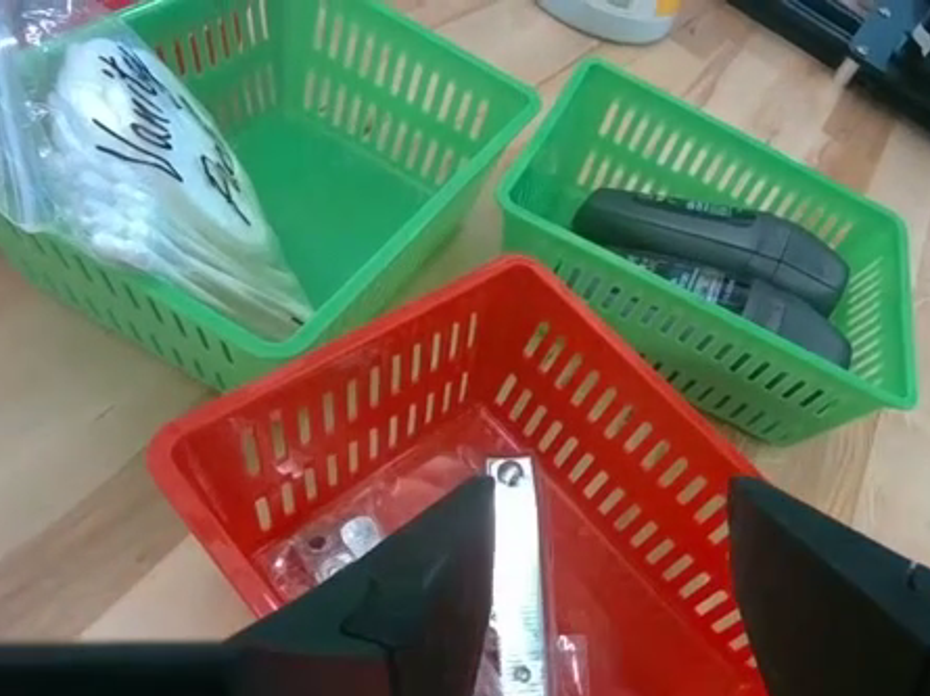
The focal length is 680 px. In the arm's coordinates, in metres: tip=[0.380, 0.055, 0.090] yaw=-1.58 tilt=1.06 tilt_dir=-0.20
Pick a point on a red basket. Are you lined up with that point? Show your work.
Red basket: at (487, 368)
Where the gripper would land if lowered straight down: (482, 672)
Error right in the image ≈ -0.010 m
Error up in the image ≈ 0.086 m
Image right, in the arm's axes = (cos(yaw), sin(yaw)) = (cos(-1.58), sin(-1.58)) = (-0.009, -1.000)
Image up, in the arm's axes = (-sin(yaw), cos(yaw)) = (1.000, -0.009)
Move = error right × image right + error up × image up = -0.010 × (-0.009, -1.000) + 0.086 × (1.000, -0.009) = (0.086, 0.009) m
Target = tip + move = (0.380, 0.055) + (0.086, 0.009) = (0.466, 0.064) m
Length of the move = √(0.086² + 0.009²) = 0.086 m
Lined up (within 0.02 m)? 0.086 ≥ 0.02, so no
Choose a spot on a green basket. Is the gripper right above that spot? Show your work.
Green basket: at (628, 138)
Where the gripper would land if lowered straight down: (482, 672)
Error right in the image ≈ 0.038 m
Error up in the image ≈ 0.209 m
Image right, in the arm's axes = (cos(yaw), sin(yaw)) = (cos(-1.58), sin(-1.58)) = (-0.009, -1.000)
Image up, in the arm's axes = (-sin(yaw), cos(yaw)) = (1.000, -0.009)
Move = error right × image right + error up × image up = 0.038 × (-0.009, -1.000) + 0.209 × (1.000, -0.009) = (0.209, -0.040) m
Target = tip + move = (0.380, 0.055) + (0.209, -0.040) = (0.589, 0.015) m
Length of the move = √(0.209² + (-0.040)²) = 0.213 m
Lined up (within 0.02 m)? 0.213 ≥ 0.02, so no
